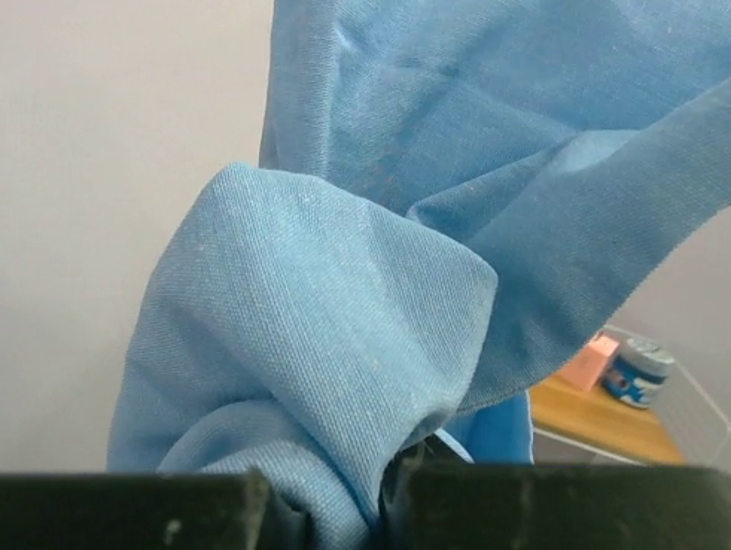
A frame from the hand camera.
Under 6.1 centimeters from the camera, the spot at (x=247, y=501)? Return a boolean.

True

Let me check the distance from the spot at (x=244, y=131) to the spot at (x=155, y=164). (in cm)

About 10.0 centimeters

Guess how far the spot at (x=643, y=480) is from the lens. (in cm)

About 3.3 centimeters

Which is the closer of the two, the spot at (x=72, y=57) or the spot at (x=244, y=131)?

The spot at (x=72, y=57)

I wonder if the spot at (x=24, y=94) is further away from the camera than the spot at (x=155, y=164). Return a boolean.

False

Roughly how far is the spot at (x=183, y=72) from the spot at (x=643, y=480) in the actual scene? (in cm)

About 54.1 centimeters

